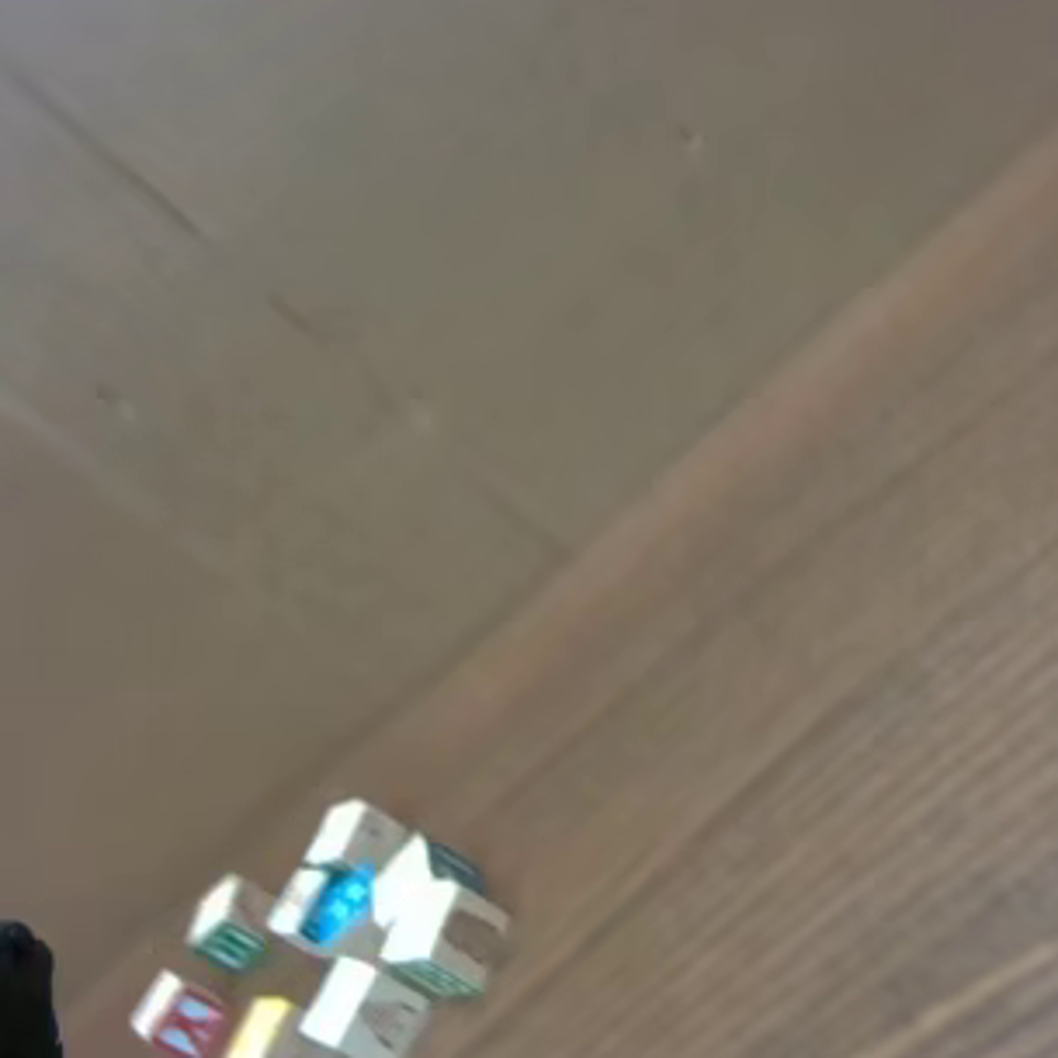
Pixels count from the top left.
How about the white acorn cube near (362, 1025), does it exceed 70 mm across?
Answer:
No.
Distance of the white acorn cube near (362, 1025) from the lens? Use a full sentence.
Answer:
Relative to the camera, the white acorn cube near (362, 1025) sits at a depth of 0.410 m.
